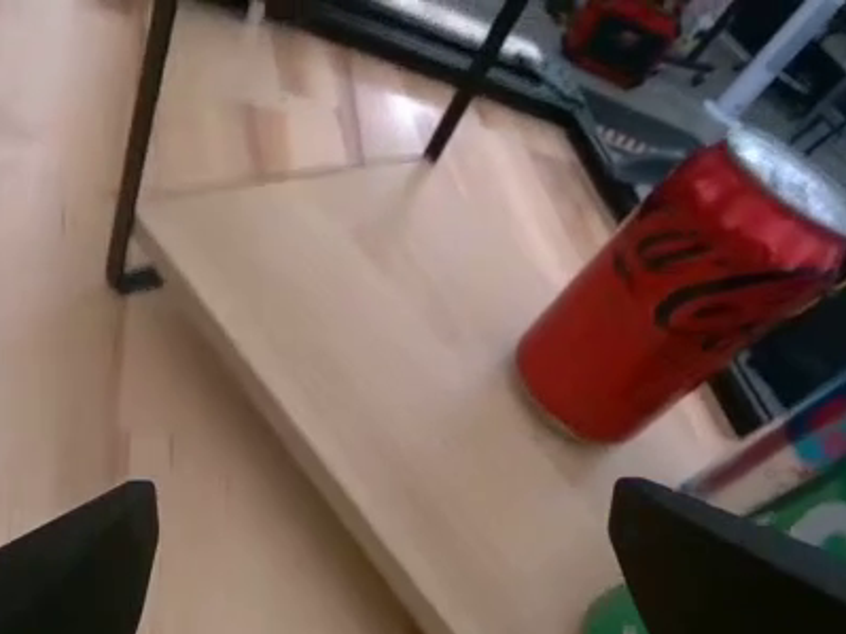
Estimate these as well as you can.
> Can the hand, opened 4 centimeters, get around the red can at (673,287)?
no
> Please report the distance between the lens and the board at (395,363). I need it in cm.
28.2
